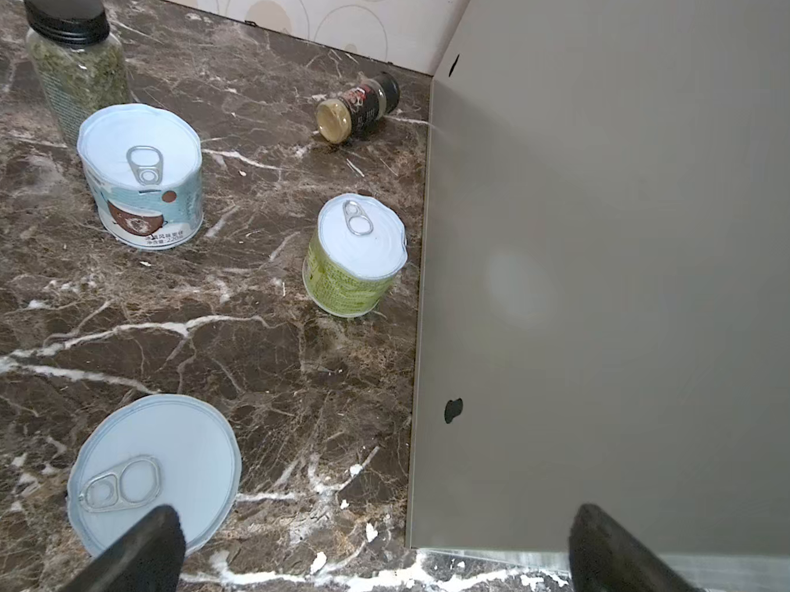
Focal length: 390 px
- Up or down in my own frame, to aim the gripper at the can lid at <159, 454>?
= down
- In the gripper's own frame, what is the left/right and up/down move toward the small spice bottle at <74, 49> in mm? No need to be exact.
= left: 187; up: 114
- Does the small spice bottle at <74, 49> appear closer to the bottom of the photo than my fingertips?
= nope
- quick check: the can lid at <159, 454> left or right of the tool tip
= left
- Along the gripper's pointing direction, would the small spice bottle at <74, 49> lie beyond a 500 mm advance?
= nope
